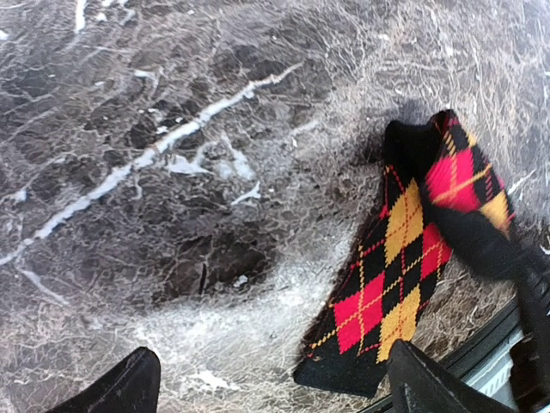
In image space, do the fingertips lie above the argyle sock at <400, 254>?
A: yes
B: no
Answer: B
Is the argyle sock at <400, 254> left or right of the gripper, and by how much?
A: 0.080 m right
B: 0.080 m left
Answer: A
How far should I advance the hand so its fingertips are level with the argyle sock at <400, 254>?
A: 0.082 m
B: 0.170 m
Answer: A
